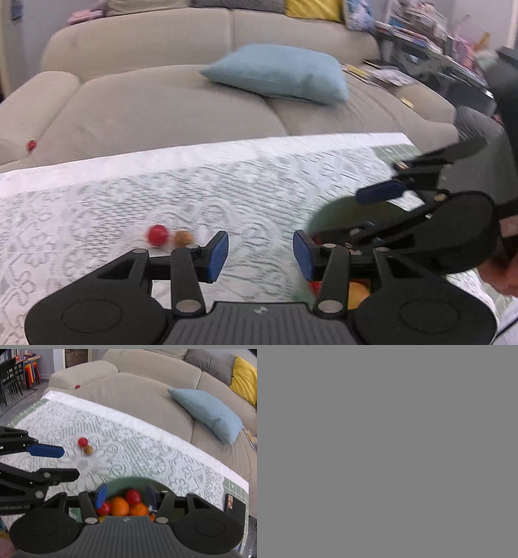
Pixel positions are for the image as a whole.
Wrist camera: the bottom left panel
Is point x=177, y=423 at a shallower depth than point x=89, y=493? Format: JSON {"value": false}
Point x=110, y=359 — depth, in millimetres? Roughly is fine. Format: JSON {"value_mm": 931}
Can you measure point x=89, y=493 to the green bowl @ x=127, y=483, in millimetres? Roughly is fine. Format: JSON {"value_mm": 133}
Farther one, the green bowl @ x=127, y=483 or point x=141, y=443? Format: JSON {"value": "point x=141, y=443"}
How far away from the viewer does point x=70, y=417 sit, in millimetres? Roughly is fine. Format: JSON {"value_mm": 432}
how far away is point x=89, y=405 from the camera in this shot
(in millimetres) Roughly is fine. Format: JSON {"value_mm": 496}
